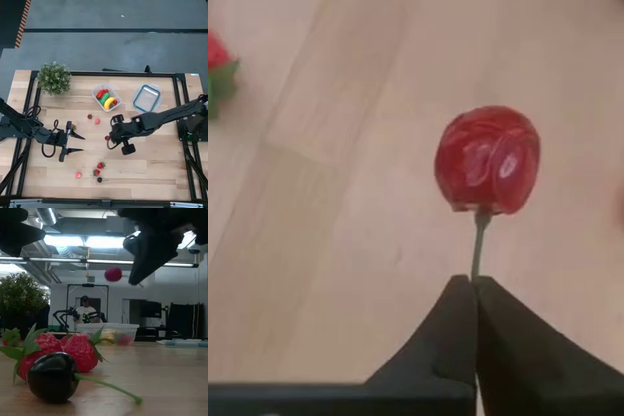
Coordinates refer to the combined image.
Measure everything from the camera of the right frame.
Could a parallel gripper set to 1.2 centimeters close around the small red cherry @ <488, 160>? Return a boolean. False
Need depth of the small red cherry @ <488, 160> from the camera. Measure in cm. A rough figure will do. Relative to the camera, the small red cherry @ <488, 160> sits at a depth of 9 centimeters.
